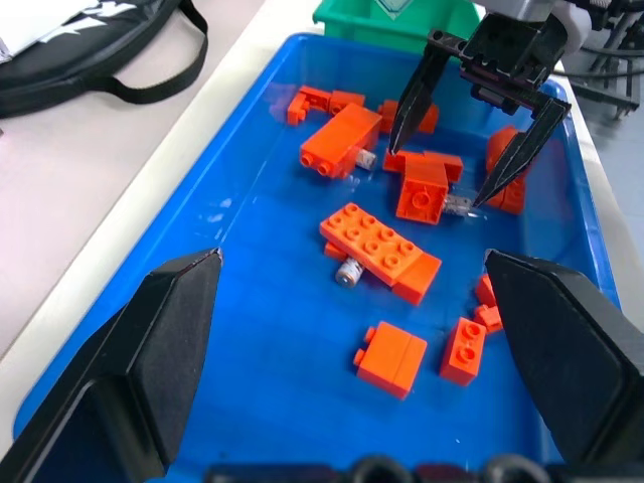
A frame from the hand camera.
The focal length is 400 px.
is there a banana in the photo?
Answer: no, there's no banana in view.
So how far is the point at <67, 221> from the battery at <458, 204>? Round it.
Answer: about 27 cm
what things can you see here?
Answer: toy bricks, plastic bins, a black bag, robot grippers
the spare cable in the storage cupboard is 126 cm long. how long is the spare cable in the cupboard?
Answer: 126 cm
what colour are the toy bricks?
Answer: orange-red
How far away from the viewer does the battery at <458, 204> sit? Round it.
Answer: about 28 cm
